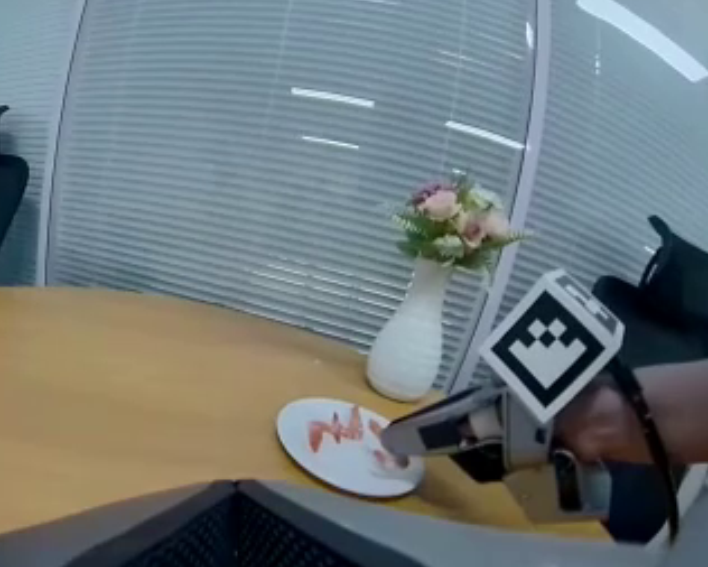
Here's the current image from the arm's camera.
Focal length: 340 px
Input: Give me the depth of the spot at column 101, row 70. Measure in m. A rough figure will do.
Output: 0.59
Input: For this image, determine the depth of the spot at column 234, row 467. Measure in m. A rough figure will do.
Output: 0.25
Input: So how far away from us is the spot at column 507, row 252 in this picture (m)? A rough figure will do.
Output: 0.75
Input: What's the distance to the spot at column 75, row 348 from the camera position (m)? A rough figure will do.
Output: 0.31
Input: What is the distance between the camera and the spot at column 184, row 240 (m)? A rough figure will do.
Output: 0.69
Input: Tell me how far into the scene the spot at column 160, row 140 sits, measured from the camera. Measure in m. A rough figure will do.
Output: 0.64
